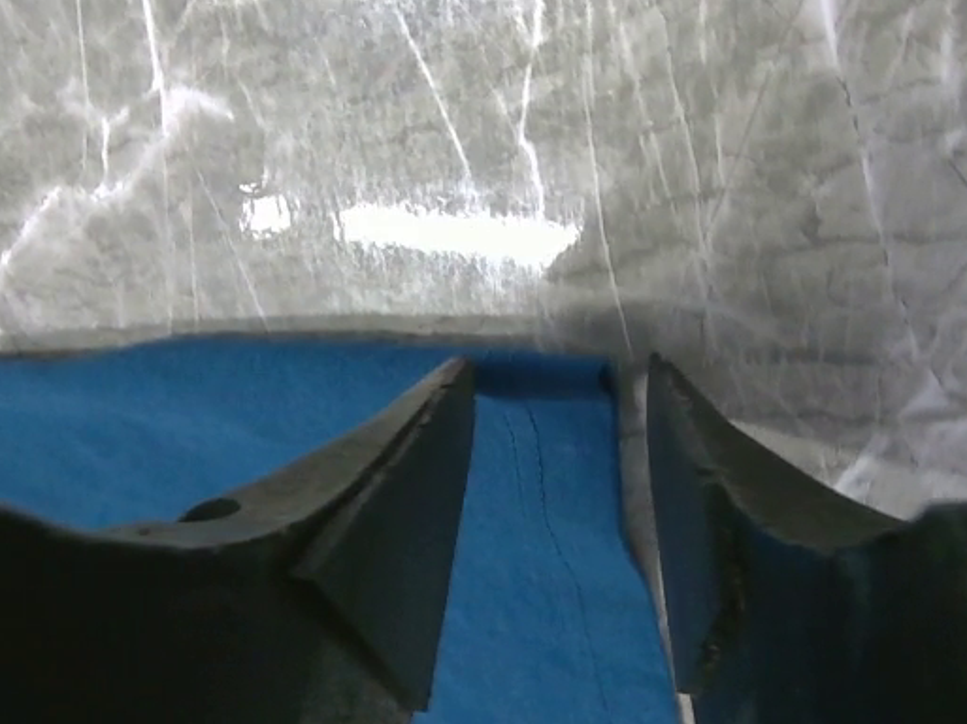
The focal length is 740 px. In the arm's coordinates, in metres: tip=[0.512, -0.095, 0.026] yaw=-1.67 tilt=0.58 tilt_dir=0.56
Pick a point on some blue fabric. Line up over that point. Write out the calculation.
Blue fabric: at (89, 442)
Where the gripper would land: (574, 355)
Error right in the picture: about -0.154 m
Error up in the picture: about -0.057 m
Picture right, in the arm's axes = (cos(yaw), sin(yaw)) = (cos(-1.67), sin(-1.67)) = (-0.099, -0.995)
Picture up, in the arm's axes = (-sin(yaw), cos(yaw)) = (0.995, -0.099)
Move = error right * picture right + error up * picture up = -0.154 * (-0.099, -0.995) + (-0.057) * (0.995, -0.099) = (-0.041, 0.159) m
Goal = tip + move = (0.512, -0.095) + (-0.041, 0.159) = (0.471, 0.064) m
Distance to move = sqrt((-0.041)^2 + 0.159^2) = 0.164 m
Lined up before the move (within 0.02 m)? 0.164 >= 0.02, so no
